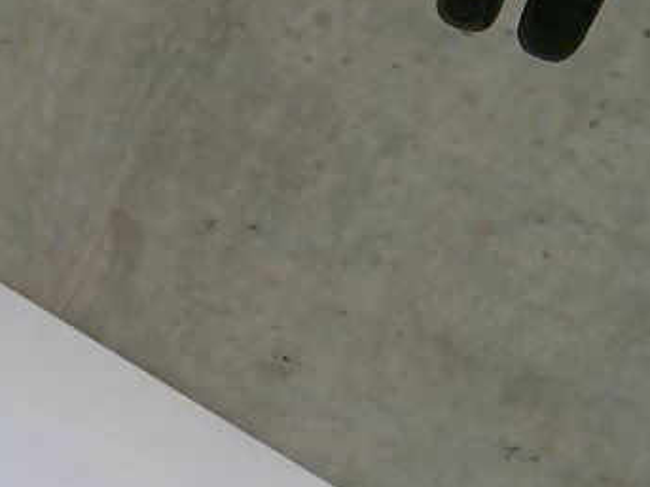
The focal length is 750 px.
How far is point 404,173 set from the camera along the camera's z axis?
62.5 centimetres

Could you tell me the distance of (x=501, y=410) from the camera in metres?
0.635

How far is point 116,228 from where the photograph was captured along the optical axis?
0.676 meters

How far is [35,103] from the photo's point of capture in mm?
675

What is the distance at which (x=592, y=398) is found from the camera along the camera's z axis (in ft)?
2.039

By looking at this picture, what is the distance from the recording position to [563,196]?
60.7 cm

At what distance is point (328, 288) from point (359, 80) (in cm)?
17.8

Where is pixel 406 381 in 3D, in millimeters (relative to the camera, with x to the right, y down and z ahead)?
(67, 116, 646)

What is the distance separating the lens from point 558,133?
23.67 inches

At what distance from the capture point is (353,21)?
0.617 m

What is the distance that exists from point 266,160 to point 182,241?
107mm

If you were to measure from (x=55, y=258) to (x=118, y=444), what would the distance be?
0.703 ft

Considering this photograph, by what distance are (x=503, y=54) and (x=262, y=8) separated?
0.662 ft

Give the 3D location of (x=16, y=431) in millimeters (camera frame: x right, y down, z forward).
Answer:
(-218, 133, 513)

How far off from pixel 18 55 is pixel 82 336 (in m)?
0.272

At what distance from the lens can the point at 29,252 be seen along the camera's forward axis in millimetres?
695

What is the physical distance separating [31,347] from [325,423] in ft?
0.863

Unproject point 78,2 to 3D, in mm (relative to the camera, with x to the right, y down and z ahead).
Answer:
(-225, -221, 657)
